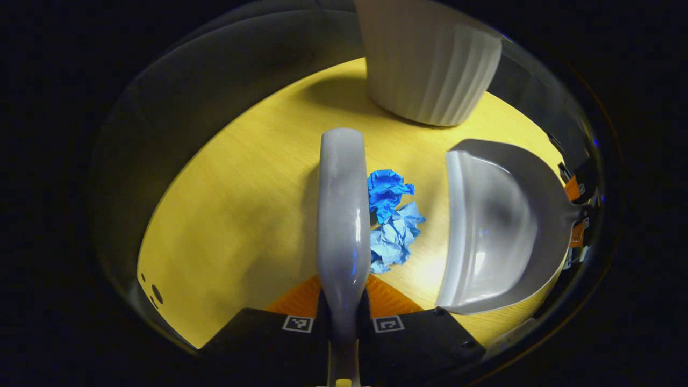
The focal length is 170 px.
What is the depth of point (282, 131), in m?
0.229
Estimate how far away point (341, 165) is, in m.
0.124
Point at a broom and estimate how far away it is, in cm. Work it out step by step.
Pixel: (343, 215)
Endpoints: (316, 257), (370, 257)
Apparent size = 370 - 316 = 54 px
Real size ~ 3.5 cm
Depth = focal length * real size / apparent size = 170 * 3.5 / 54 = 11.0 cm
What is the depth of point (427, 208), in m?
0.172
